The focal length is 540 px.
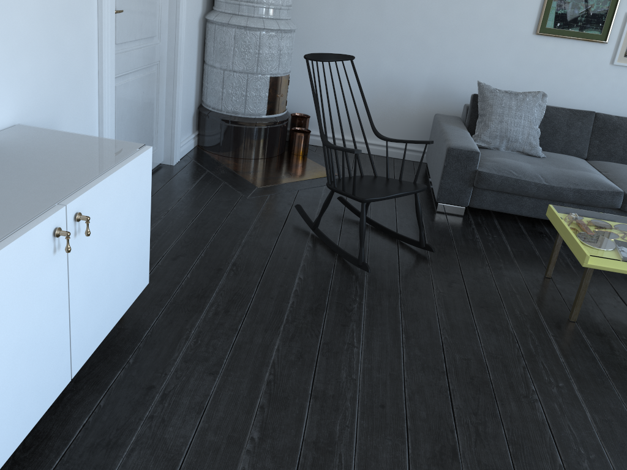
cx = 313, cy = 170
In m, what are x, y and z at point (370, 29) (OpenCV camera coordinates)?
(0.48, -1.18, 4.51)

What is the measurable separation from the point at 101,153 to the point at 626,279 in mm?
8806

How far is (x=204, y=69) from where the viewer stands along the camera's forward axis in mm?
4281

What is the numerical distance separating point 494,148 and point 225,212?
2.05 meters

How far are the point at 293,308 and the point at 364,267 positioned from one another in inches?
19.9

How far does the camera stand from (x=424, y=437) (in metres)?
1.83

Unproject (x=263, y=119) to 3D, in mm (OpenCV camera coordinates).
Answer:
(-392, -402, 4240)

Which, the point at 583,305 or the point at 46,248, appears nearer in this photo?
the point at 46,248

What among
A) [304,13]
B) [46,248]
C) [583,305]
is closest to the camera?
[46,248]

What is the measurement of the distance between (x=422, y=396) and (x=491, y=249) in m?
1.49

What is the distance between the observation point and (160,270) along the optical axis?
2.61 meters

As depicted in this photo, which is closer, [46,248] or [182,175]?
[46,248]

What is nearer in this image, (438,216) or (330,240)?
(330,240)

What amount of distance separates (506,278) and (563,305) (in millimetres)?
315

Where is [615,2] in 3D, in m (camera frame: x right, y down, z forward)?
(2.36, -1.31, 4.21)

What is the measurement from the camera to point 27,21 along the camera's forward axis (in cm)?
210

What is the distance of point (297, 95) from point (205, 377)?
3148 mm

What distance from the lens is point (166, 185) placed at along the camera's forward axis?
3.59 meters

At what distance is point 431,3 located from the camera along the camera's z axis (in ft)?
14.4

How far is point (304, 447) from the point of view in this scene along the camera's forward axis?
1736mm

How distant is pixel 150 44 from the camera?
3412 mm

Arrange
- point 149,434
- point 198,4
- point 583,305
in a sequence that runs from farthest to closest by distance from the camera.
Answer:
point 198,4
point 583,305
point 149,434

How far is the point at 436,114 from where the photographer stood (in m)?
4.49
